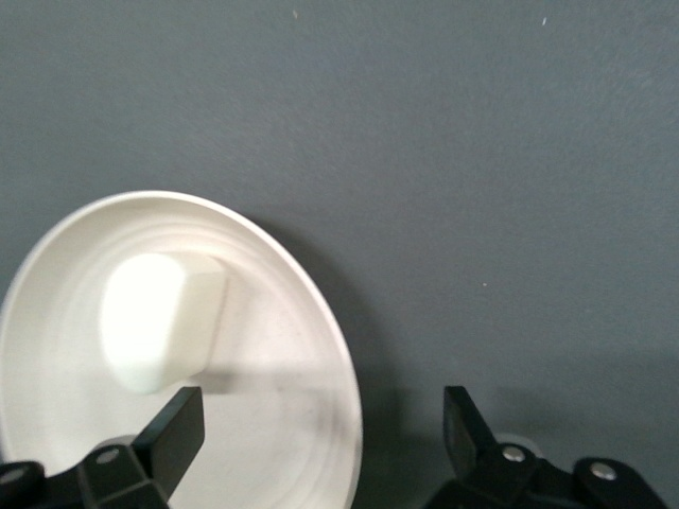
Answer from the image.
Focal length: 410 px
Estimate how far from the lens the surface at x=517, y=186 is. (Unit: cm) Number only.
17.0
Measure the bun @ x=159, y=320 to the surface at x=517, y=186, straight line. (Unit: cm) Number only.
15.8
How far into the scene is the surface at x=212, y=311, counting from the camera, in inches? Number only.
7.6
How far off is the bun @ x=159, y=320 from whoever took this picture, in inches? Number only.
6.7
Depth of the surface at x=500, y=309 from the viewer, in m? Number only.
0.173
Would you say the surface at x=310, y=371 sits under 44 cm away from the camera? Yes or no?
yes
